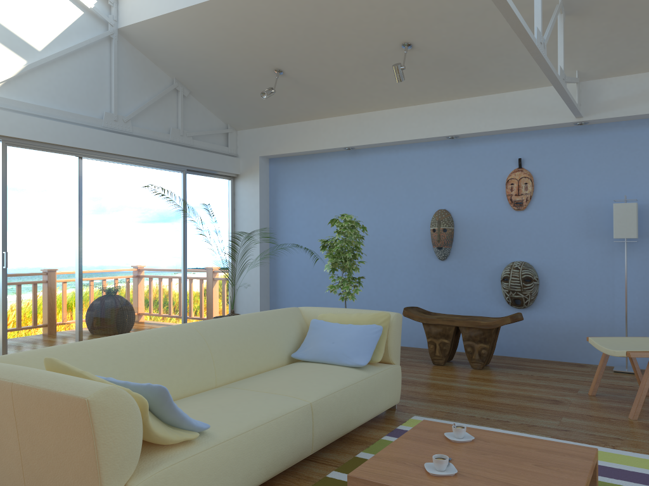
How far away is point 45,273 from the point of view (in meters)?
4.90

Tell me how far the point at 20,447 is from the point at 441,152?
484cm

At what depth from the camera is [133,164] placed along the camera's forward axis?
5701mm

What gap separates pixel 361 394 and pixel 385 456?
2.68 ft

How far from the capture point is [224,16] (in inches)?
200

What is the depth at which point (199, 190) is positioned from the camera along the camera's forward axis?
6.59 meters

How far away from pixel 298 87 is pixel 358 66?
80cm

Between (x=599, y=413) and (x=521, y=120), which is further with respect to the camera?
(x=521, y=120)

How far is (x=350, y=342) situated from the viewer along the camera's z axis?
350cm

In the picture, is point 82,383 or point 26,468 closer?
point 82,383

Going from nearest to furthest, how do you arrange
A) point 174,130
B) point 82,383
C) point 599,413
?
point 82,383, point 599,413, point 174,130

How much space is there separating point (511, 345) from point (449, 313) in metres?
0.68

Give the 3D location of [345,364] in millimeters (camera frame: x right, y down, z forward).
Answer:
(128, 737, 3394)

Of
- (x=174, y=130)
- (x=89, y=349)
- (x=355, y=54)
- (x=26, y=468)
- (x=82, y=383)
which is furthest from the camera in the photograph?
(x=174, y=130)

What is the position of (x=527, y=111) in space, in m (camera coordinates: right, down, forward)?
(1.90, -1.23, 5.24)

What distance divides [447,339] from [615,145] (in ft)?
7.54

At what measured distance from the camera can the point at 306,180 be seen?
6.76 m

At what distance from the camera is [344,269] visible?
5261 millimetres

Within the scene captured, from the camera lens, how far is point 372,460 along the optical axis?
2309mm

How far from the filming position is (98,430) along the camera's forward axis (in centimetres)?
177

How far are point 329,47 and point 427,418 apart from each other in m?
3.42

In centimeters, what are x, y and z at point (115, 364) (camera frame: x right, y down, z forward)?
(-96, 56, 259)

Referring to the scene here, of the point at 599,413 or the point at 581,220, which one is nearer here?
the point at 599,413
